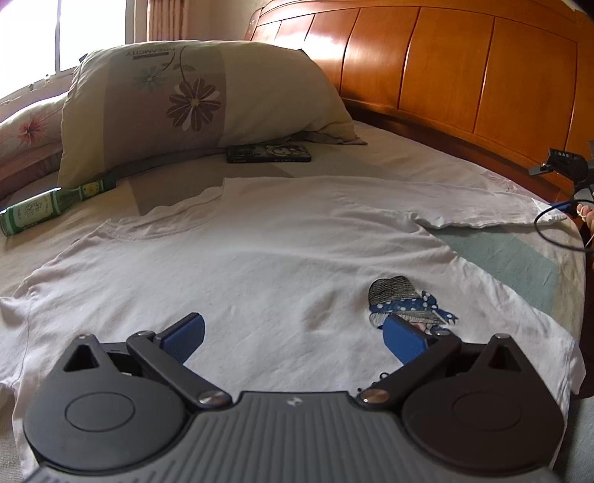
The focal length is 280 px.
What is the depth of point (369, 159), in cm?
52.6
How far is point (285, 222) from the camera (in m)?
0.317
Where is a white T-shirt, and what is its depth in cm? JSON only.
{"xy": [260, 260], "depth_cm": 25.7}
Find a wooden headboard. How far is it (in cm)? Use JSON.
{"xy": [445, 67], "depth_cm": 56.6}
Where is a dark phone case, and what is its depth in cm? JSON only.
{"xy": [269, 153], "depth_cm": 50.6}
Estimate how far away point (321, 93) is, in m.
0.560
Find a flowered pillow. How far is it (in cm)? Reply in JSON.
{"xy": [193, 100], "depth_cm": 43.8}
